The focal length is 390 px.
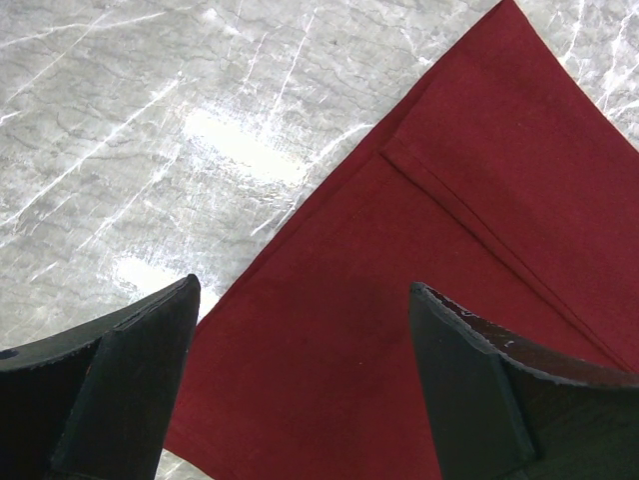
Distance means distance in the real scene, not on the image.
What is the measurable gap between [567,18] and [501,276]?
0.591 ft

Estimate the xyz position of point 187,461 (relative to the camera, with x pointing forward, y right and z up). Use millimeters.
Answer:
(254, -86, -143)

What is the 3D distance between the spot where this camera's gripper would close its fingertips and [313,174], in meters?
0.117

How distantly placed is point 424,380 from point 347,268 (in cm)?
13.2

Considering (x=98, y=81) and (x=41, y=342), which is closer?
(x=41, y=342)

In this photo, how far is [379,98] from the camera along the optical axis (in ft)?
0.821

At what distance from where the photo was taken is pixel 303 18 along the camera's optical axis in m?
0.240

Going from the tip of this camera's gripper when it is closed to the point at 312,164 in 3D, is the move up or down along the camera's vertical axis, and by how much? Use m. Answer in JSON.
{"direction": "up", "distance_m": 0.067}

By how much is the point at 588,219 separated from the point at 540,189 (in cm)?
4.3

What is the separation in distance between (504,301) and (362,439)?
0.136 metres

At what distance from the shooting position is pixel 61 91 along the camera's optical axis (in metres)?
0.227

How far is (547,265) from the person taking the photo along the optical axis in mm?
268

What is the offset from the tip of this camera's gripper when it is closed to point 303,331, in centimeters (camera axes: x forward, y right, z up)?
(10.6, -0.4, -4.0)

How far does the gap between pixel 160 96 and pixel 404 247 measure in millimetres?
179

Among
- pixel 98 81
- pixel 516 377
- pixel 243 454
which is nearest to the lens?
pixel 516 377

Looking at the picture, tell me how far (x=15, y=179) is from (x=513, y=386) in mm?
273

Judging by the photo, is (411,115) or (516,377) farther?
(411,115)

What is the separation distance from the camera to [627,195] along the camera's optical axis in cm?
27.3

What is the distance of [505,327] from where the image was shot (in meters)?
0.271

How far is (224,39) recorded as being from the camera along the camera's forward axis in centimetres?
23.6

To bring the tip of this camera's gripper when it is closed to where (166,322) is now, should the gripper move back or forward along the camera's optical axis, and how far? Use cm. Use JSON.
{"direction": "back", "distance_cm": 3.1}

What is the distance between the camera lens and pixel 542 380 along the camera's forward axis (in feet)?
0.202

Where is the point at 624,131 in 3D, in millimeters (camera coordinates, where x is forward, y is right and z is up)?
(274, 217, 79)

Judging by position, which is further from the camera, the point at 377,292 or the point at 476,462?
the point at 377,292

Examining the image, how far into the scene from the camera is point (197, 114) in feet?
0.779

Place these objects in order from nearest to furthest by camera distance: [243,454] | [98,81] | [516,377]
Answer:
[516,377], [98,81], [243,454]

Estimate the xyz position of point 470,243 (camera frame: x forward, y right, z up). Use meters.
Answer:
(0.263, 0.103, -0.001)
